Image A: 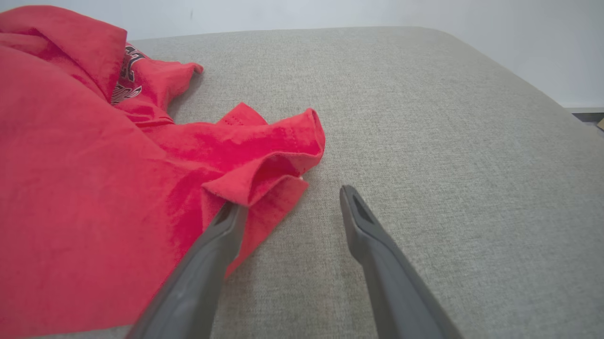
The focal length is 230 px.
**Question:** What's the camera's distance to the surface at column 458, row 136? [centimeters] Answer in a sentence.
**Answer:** The surface at column 458, row 136 lies at roughly 17.6 cm from the camera.

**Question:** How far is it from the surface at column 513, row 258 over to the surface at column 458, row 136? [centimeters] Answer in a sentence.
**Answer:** From the surface at column 513, row 258 to the surface at column 458, row 136 it is 9.5 cm.

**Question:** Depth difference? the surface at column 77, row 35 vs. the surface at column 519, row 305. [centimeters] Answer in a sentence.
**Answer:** The offset in depth of the surface at column 77, row 35 relative to the surface at column 519, row 305 is 5.6 cm.

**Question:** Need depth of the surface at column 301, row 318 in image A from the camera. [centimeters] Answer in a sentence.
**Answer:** The picture puts the surface at column 301, row 318 in image A at a depth of 10.5 cm.

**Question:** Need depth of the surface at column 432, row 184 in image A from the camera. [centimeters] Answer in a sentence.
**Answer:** Looking through the camera, the surface at column 432, row 184 in image A is about 14.8 cm away.

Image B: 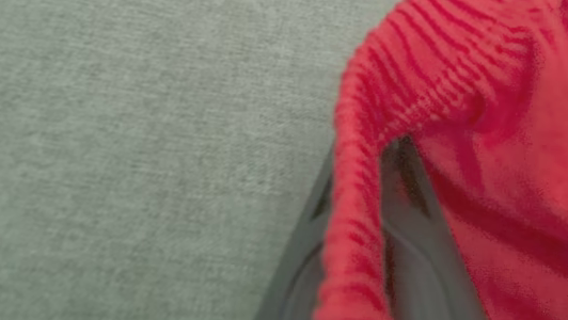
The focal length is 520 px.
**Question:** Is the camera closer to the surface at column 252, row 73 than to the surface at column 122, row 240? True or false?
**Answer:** false

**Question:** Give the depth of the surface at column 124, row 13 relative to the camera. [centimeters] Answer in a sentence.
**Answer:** Looking through the camera, the surface at column 124, row 13 is about 16.3 cm away.

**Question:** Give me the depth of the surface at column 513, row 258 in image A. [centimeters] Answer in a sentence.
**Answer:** The picture puts the surface at column 513, row 258 in image A at a depth of 12.0 cm.

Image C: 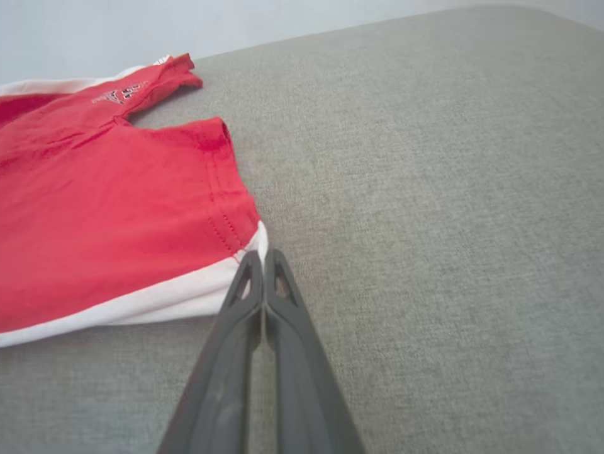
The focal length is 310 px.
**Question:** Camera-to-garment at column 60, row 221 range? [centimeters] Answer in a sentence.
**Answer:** From the viewpoint of this photo, the garment at column 60, row 221 is 17.1 cm away.

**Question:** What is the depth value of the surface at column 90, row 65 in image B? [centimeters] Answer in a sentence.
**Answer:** Looking through the camera, the surface at column 90, row 65 in image B is about 14.9 cm away.

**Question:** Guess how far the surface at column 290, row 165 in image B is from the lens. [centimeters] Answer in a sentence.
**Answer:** The camera depth at the surface at column 290, row 165 in image B is 13.7 cm.

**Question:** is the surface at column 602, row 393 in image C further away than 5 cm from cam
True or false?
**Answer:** true

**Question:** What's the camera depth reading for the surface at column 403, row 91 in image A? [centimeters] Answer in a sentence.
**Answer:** The distance from the camera to the surface at column 403, row 91 in image A is 21.2 cm.

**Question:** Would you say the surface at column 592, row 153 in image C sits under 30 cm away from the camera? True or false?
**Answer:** true

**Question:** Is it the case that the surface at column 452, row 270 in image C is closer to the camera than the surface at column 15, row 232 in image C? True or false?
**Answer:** true

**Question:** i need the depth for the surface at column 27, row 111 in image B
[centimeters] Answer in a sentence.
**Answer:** The distance from the camera to the surface at column 27, row 111 in image B comes out to 13.7 cm.

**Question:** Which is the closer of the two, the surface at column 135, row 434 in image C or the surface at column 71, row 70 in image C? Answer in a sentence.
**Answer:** When the surface at column 135, row 434 in image C and the surface at column 71, row 70 in image C are compared by distance to the camera, the closer is the surface at column 135, row 434 in image C.

